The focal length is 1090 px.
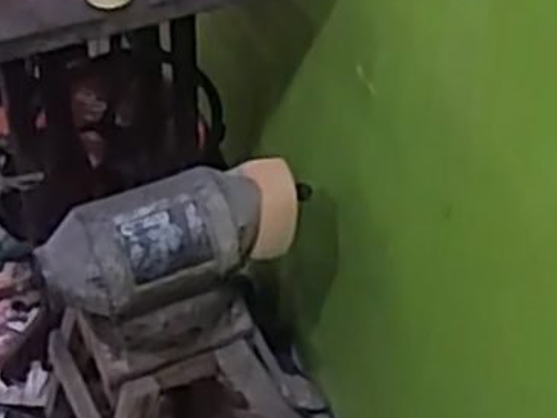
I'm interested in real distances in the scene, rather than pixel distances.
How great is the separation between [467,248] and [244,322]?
31.1 cm

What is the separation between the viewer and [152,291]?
114.9cm

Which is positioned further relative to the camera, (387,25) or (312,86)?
(312,86)

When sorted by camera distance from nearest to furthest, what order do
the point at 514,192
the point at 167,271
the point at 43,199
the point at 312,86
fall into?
the point at 514,192, the point at 167,271, the point at 312,86, the point at 43,199

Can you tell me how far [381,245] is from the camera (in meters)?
1.26

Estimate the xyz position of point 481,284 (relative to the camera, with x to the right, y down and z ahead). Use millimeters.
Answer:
(201, 75, 1103)

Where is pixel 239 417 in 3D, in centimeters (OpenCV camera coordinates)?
(-5.5, 29.1, 152.3)

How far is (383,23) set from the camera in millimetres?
1169

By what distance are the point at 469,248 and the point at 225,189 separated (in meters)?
0.28

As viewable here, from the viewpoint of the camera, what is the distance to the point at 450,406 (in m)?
1.27

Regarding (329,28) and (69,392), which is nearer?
(329,28)

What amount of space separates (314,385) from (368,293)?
27.3cm

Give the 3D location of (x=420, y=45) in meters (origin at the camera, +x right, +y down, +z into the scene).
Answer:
(0.141, -0.163, 1.107)

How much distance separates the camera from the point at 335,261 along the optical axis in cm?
141.2

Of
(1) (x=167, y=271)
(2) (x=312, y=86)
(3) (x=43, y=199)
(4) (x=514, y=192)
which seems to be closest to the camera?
(4) (x=514, y=192)

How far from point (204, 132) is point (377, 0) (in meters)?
0.49

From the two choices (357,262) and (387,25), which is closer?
(387,25)

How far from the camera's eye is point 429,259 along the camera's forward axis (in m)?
1.17

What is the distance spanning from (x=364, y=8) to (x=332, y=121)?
0.458 ft

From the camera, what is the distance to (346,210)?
1305mm

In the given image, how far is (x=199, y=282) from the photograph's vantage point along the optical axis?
1.19 metres

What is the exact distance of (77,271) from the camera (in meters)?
1.12
